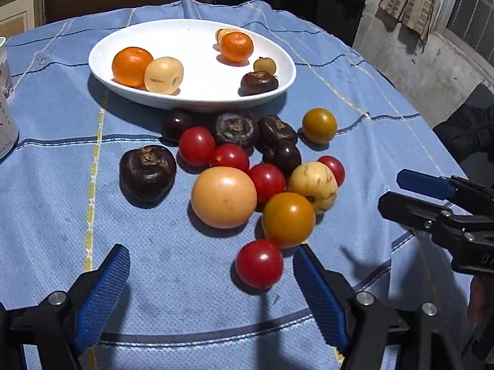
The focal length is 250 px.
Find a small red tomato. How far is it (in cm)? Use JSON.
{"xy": [259, 263], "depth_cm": 13.8}
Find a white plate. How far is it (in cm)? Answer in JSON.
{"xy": [190, 38], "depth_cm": 34.9}
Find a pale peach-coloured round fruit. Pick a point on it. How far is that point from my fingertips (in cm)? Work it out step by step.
Where the fingertips would meet: at (210, 248), depth ≈ 13.1 cm
Pale peach-coloured round fruit: at (223, 196), depth ≈ 15.5 cm
Forward = object depth - fingertip depth = 15.5 - 13.1 = 2.4 cm
Right of the fingertips ≈ 0.8 cm
Down from the fingertips ≈ -2.7 cm
Distance = √(forward² + right² + down²) = √(2.4² + 0.8² + (-2.7)²) = 3.7 cm
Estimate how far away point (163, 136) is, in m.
0.209
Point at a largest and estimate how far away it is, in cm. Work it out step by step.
Pixel: (147, 173)
Edge pixels: (119, 176), (175, 176)
Size in pixels = 175 - 119 = 56 px
Actual size ≈ 4.1 cm
Depth = focal length × actual size / size in pixels = 250 × 4.1 / 56 = 18.3 cm
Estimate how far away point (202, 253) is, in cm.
16.4
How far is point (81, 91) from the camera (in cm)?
24.8
